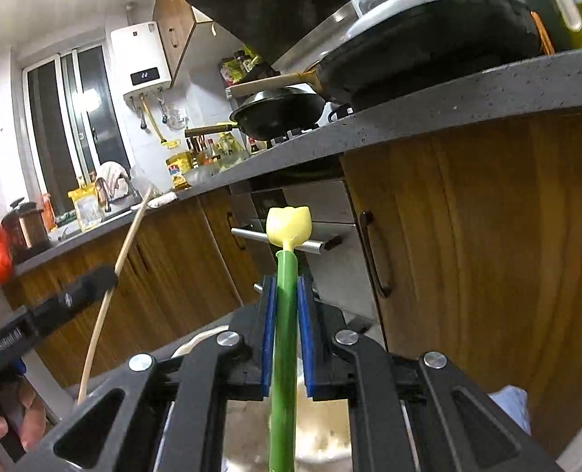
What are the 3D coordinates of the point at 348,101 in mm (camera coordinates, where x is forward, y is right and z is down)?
(333, 76, -174)

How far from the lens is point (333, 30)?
847mm

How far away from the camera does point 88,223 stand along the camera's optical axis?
142.5 cm

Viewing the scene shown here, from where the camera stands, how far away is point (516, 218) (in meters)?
0.219

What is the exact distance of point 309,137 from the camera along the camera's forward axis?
1.328 feet

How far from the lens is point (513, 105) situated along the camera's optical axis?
158 millimetres

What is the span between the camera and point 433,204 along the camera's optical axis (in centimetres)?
30.8

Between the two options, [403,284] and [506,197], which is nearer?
[506,197]

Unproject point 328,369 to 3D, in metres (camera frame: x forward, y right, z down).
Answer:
(0.073, 0.011, 0.038)

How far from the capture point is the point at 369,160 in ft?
1.202

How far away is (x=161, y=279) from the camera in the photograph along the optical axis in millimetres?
1269

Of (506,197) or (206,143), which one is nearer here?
(506,197)

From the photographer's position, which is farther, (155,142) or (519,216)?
(155,142)

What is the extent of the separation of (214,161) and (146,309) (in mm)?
898

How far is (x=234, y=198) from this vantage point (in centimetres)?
88.8

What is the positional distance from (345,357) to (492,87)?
0.780ft

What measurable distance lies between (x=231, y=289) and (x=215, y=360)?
4.753 feet

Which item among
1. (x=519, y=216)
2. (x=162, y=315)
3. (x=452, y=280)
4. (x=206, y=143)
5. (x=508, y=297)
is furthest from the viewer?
(x=206, y=143)

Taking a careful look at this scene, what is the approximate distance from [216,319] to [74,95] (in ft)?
6.205

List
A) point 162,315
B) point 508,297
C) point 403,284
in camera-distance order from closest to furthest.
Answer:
point 508,297 → point 403,284 → point 162,315

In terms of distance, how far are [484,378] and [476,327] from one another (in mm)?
111

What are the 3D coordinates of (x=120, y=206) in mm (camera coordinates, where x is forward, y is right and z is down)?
(1507, -1052, -168)

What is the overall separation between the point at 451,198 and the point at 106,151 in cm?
206.7
